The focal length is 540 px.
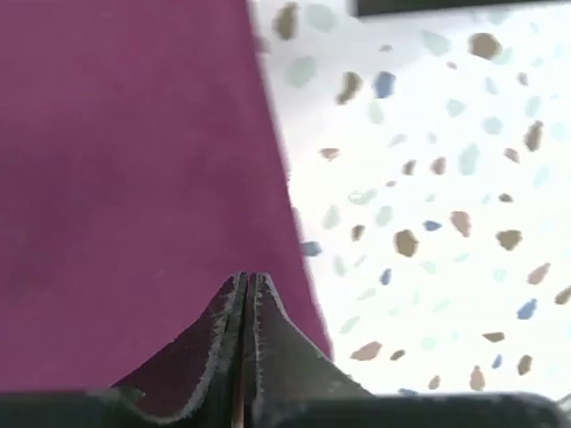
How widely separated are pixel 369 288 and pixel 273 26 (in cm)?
16.6

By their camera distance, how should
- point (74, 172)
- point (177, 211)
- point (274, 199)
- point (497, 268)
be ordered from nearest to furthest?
1. point (74, 172)
2. point (177, 211)
3. point (274, 199)
4. point (497, 268)

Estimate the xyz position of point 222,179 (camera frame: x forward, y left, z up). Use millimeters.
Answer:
(283, 33, 19)

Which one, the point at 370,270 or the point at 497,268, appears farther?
the point at 497,268

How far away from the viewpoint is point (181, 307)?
11.40 inches

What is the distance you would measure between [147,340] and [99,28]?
161 millimetres

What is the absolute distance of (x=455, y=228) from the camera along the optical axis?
34.4 centimetres

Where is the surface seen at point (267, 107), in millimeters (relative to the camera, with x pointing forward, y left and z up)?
(288, 10, 58)

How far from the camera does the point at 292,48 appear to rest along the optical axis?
28.8 cm

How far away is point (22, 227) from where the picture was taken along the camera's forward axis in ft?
0.834

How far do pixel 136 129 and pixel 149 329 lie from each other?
4.18 inches

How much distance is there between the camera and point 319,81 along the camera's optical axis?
0.296 m

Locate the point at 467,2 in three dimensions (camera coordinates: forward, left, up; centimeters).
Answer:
(16.0, -5.6, 6.5)

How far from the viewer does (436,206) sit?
336 mm

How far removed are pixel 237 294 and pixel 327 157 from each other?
0.194m

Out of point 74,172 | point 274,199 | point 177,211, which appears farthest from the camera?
point 274,199

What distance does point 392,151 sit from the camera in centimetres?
31.9

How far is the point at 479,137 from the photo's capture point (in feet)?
1.097

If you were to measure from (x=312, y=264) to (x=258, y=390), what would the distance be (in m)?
0.246

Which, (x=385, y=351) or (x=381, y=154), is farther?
(x=385, y=351)

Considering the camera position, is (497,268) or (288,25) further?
(497,268)

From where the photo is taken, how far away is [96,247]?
268 mm

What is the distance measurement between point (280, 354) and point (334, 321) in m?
0.249
